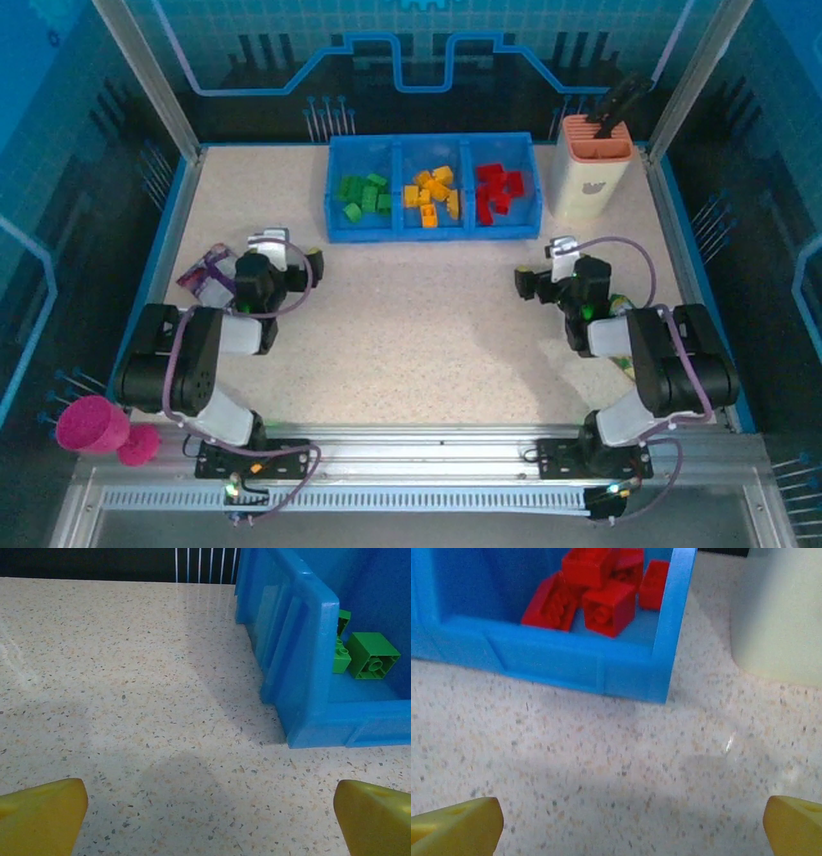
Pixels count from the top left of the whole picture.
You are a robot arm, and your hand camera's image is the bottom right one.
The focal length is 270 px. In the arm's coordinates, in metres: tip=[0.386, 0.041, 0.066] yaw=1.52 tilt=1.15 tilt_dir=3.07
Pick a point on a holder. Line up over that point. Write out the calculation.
Holder: at (790, 608)
Spot straight below the gripper: (627, 848)
Gap right in the picture ≈ 0.101 m
Gap up in the picture ≈ 0.123 m
Picture right, in the arm's axes = (cos(yaw), sin(yaw)) = (cos(1.52), sin(1.52)) = (0.051, 0.999)
Picture up, in the arm's axes = (-sin(yaw), cos(yaw)) = (-0.999, 0.051)
Move = gap right × picture right + gap up × picture up = 0.101 × (0.051, 0.999) + 0.123 × (-0.999, 0.051) = (-0.118, 0.107) m
Target = tip + move = (0.386, 0.041) + (-0.118, 0.107) = (0.268, 0.148) m
Length of the move = √((-0.118)² + 0.107²) = 0.159 m
Lined up before the move (within 0.02 m)? 0.159 ≥ 0.02, so no
